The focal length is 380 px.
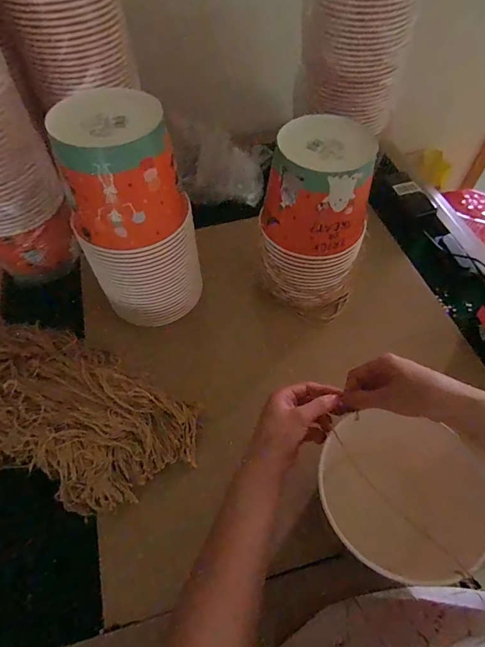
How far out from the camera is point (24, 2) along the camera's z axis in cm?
49.0

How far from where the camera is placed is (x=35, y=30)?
51.3 centimetres

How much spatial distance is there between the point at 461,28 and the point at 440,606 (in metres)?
1.472

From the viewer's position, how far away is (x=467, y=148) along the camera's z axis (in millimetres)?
1339

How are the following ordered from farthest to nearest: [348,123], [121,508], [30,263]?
1. [30,263]
2. [348,123]
3. [121,508]

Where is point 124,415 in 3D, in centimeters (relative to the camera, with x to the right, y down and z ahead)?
(-15.2, 11.9, 49.3)

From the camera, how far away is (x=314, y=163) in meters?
0.468

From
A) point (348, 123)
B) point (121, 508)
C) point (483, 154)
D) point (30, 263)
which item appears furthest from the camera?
point (483, 154)

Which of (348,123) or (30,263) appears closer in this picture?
(348,123)

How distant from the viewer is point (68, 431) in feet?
1.539

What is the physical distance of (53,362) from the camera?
0.514m

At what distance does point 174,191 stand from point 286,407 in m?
0.295

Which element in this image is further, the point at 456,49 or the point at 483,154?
the point at 483,154

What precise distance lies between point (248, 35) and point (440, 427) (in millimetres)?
836

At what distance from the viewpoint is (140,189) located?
0.430 metres

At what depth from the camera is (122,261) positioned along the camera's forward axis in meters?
0.511

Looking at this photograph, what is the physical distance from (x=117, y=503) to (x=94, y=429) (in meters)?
0.096

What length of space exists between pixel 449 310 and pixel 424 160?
2.562 ft

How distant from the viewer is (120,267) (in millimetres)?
523

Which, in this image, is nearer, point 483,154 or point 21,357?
point 21,357

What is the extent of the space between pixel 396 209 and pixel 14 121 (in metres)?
0.653

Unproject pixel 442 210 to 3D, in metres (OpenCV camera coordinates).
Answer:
(0.415, -0.234, 0.788)

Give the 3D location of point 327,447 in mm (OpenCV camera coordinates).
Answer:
(88, 128, 392)
